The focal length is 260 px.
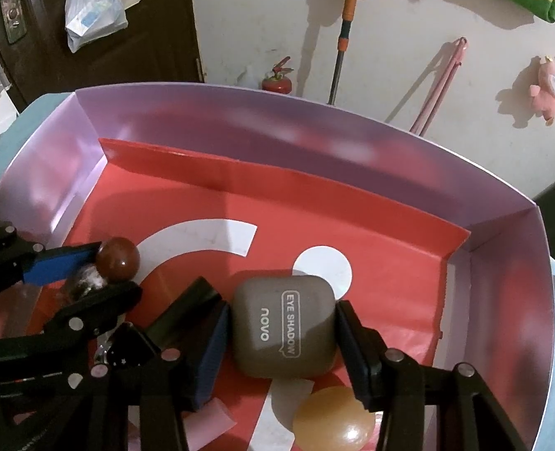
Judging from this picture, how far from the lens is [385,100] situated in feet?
2.894

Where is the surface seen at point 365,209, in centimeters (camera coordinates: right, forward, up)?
(4.8, 13.3, 0.9)

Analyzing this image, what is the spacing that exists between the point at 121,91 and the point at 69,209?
0.325 ft

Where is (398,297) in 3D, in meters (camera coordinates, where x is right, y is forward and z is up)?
(0.068, 0.126, -0.039)

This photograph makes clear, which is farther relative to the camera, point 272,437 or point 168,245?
point 168,245

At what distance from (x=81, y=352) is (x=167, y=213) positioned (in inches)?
3.91

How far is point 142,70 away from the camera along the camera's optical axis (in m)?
0.761

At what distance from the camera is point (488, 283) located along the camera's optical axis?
11.3 centimetres

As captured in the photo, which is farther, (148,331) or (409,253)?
(409,253)

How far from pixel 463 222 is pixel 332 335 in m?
0.101

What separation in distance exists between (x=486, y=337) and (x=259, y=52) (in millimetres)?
1182

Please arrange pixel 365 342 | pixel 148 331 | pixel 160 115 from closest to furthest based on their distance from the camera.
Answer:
pixel 365 342, pixel 148 331, pixel 160 115

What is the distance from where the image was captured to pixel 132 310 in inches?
4.85

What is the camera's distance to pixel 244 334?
103mm

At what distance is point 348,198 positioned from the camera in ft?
0.432

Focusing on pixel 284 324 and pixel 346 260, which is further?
pixel 346 260

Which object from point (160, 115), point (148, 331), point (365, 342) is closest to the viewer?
point (365, 342)

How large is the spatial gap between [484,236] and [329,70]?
0.997 meters

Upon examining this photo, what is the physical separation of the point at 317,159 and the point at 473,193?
0.284 ft

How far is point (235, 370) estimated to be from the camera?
0.112 metres

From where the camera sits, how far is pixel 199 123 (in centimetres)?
12.9

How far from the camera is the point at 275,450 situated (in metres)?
0.090

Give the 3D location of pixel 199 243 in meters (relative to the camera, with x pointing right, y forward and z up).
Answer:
(-0.045, 0.142, -0.010)
